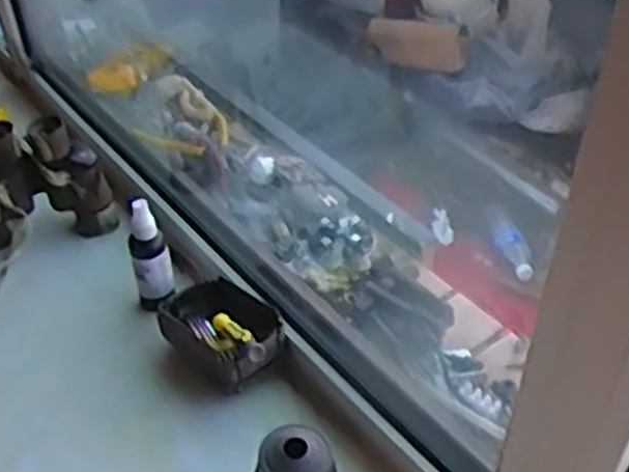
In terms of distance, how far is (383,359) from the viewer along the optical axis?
75.8 cm

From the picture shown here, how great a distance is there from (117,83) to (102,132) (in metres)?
0.11

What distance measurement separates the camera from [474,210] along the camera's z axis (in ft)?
6.33

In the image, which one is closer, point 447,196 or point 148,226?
point 148,226

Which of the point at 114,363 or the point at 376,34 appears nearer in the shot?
the point at 114,363

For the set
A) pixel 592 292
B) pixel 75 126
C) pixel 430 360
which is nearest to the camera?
pixel 592 292

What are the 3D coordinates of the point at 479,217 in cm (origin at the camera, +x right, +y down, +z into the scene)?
(39.0, -4.4, 194.0)

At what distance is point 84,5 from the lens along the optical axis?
1.47 metres

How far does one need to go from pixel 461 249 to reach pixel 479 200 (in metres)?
0.12

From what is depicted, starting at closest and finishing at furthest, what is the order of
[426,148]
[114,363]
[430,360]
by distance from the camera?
[430,360]
[114,363]
[426,148]

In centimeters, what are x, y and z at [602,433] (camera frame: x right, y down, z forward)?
(15.8, 10.8, 45.3)

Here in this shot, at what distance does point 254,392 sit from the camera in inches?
30.03

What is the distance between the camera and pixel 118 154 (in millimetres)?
1030

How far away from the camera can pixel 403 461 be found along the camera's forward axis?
698 mm

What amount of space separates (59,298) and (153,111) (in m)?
0.31

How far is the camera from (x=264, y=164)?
37.87 inches

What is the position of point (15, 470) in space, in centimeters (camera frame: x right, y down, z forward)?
(-26.2, 20.5, 69.6)

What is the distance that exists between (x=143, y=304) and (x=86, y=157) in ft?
0.60

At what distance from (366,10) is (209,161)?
1.36 m

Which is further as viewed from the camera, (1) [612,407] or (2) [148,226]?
(2) [148,226]

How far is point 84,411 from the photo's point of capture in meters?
0.76

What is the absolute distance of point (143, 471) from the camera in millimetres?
697

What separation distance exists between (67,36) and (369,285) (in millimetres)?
713
